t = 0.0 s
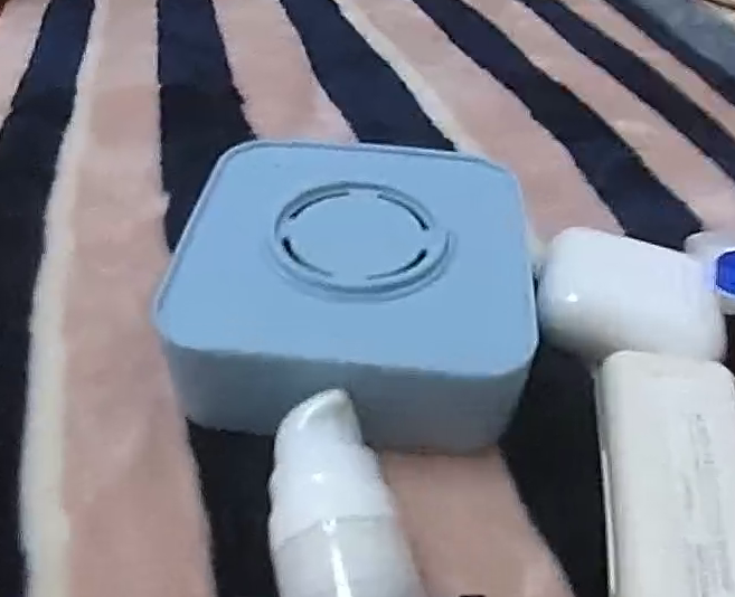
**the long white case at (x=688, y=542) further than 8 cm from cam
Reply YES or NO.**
YES.

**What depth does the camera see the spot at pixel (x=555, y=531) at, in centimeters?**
The depth is 13.2 cm.

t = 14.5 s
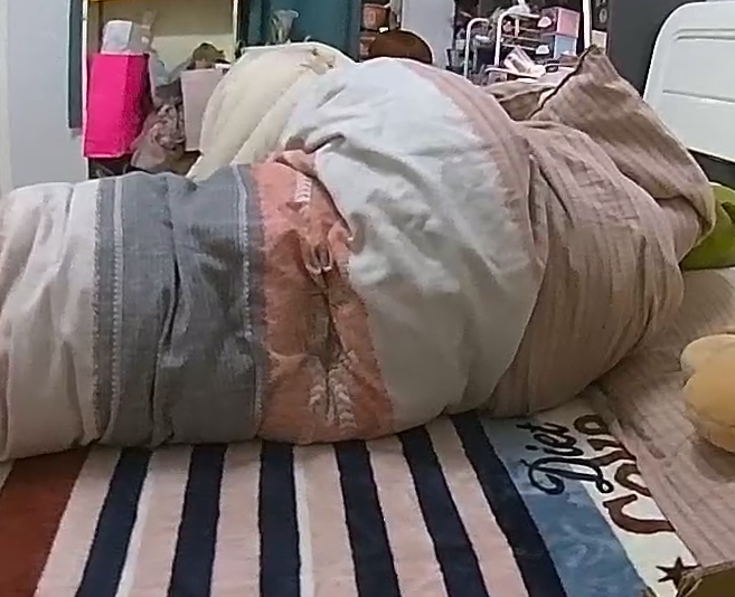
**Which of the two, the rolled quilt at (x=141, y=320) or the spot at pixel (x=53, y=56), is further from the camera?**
The spot at pixel (x=53, y=56) is more distant.

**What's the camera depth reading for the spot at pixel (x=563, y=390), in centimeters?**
Roughly 73.1 cm.

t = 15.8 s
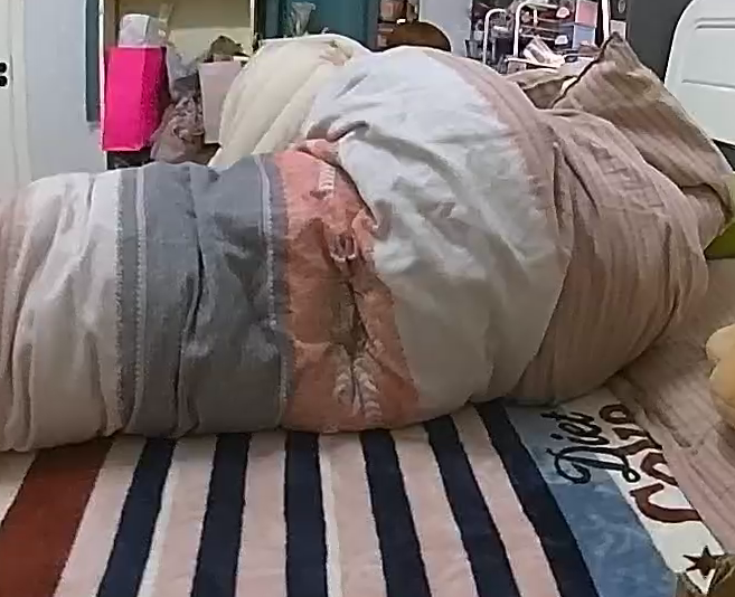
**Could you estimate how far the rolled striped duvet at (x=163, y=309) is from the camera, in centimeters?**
Its depth is about 57.5 cm.

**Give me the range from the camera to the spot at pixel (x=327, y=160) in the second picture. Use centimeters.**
It's about 64.9 cm away.

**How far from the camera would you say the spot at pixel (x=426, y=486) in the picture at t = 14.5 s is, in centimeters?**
Depth: 60.9 cm.

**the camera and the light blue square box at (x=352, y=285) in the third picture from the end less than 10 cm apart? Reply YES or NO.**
NO.

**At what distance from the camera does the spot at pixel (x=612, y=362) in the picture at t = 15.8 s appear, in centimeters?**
The spot at pixel (x=612, y=362) in the picture at t = 15.8 s sits about 71.1 cm away.

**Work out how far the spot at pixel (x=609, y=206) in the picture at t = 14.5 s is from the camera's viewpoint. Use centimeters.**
Somewhere near 64.8 cm.

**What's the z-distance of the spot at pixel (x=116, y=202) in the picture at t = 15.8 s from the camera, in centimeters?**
Roughly 62.2 cm from the viewpoint.

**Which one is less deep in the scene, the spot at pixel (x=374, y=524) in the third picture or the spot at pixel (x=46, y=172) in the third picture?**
The spot at pixel (x=374, y=524) in the third picture is closer to the camera.

